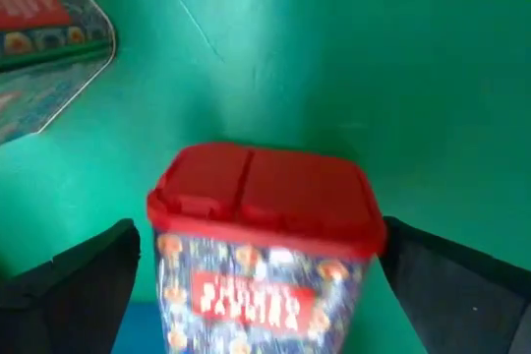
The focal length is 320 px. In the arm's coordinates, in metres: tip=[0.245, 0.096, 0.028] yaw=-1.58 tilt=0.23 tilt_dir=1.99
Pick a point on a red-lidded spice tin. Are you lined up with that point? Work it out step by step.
Red-lidded spice tin: pixel (265, 247)
Spot straight below the gripper: (258, 236)
Error right in the picture ~ 0.004 m
Error up in the picture ~ 0.015 m, after correcting for the viewing angle (in raw pixels, the point is below the landing spot)
Picture right, in the arm's axes = (cos(yaw), sin(yaw)) = (cos(-1.58), sin(-1.58)) = (-0.009, -1.000)
Picture up, in the arm's axes = (-sin(yaw), cos(yaw)) = (1.000, -0.009)
Move = error right * picture right + error up * picture up = 0.004 * (-0.009, -1.000) + 0.015 * (1.000, -0.009) = (0.015, -0.004) m
New position = tip + move = (0.245, 0.096) + (0.015, -0.004) = (0.260, 0.092) m
Distance to move = sqrt(0.015**2 + (-0.004)**2) = 0.016 m
Lined up (within 0.02 m)? 0.016 < 0.02, so yes
